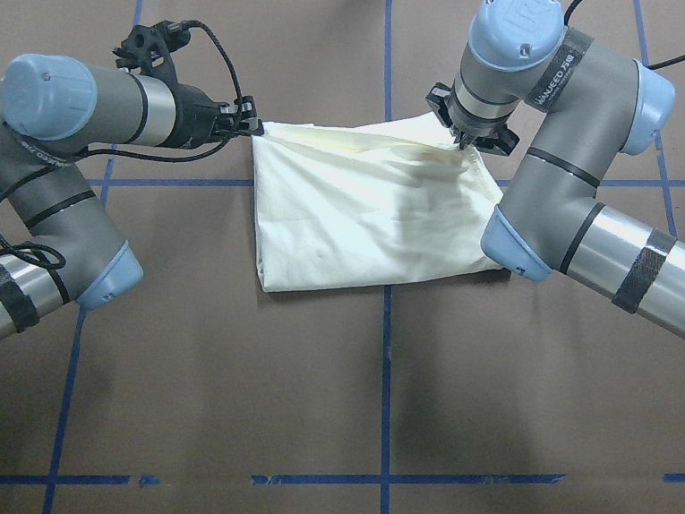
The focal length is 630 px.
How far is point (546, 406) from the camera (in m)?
0.791
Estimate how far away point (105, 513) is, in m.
0.738
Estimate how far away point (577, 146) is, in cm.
56.1
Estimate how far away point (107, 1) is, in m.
1.009
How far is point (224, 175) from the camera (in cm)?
89.8
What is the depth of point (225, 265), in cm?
85.5
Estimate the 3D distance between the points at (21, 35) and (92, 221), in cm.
53.0
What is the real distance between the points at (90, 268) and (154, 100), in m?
0.185
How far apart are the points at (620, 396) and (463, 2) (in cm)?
65.9
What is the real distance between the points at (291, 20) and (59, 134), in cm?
51.2
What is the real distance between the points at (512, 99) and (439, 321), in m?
0.317
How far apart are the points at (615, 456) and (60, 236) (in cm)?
67.7
